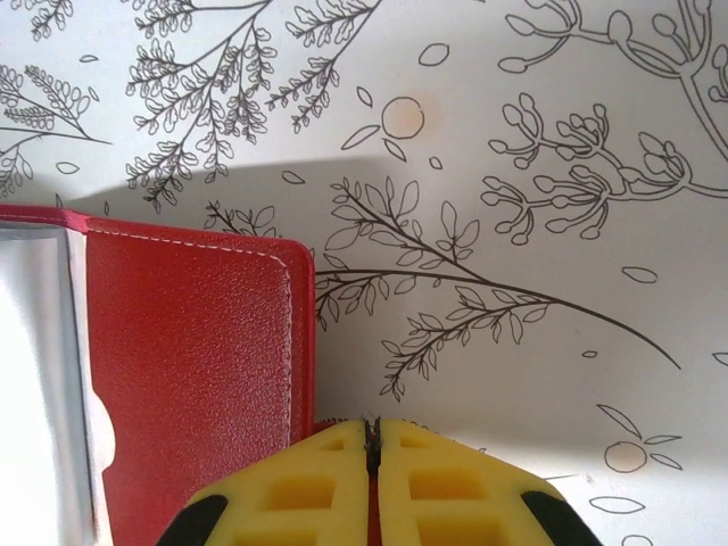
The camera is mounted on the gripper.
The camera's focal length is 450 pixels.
By my estimate, the surface at (546,319) is 0.10 meters from the camera.
The surface at (138,447) sits 0.10 meters from the camera.
Measured in 3D, the distance from the surface at (138,447) to the surface at (140,407) is 0.01 meters.
The surface at (148,443) lies at a distance from the surface at (38,218) of about 0.06 meters.
